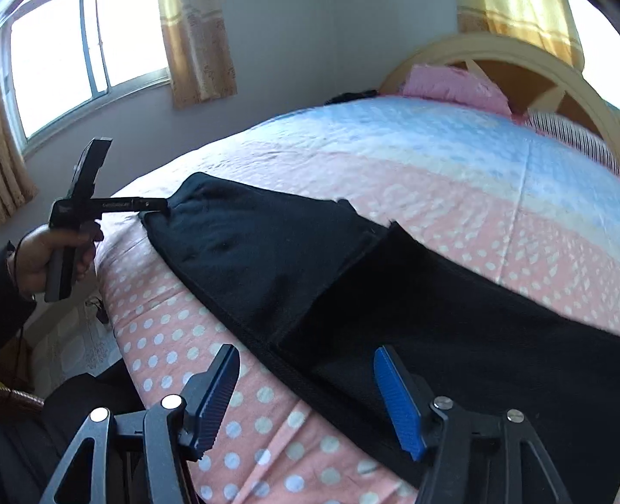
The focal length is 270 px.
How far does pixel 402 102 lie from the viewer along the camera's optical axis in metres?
0.970

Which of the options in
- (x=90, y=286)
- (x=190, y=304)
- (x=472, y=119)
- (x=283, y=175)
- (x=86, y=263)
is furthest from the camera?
(x=90, y=286)

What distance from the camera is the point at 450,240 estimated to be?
215 mm

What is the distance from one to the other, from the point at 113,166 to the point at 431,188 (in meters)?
1.373

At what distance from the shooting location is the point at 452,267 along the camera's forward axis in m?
0.179

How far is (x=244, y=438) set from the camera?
108 millimetres

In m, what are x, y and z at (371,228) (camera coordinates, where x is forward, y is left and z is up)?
(0.218, -0.051, 0.020)

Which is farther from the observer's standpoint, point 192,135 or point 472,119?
point 192,135

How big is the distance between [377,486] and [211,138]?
1588mm

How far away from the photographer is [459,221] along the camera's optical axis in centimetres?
23.9

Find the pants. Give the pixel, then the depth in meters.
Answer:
[389, 293], 0.165 meters

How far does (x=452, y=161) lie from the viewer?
14.53 inches

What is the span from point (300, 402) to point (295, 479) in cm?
4.2

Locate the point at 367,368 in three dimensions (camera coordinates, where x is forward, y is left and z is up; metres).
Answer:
(0.133, -0.032, -0.063)

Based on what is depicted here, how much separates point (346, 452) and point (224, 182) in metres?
0.327

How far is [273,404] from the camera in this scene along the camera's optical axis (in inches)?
4.84

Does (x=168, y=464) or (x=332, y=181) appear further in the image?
(x=332, y=181)

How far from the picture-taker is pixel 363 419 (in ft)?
0.372
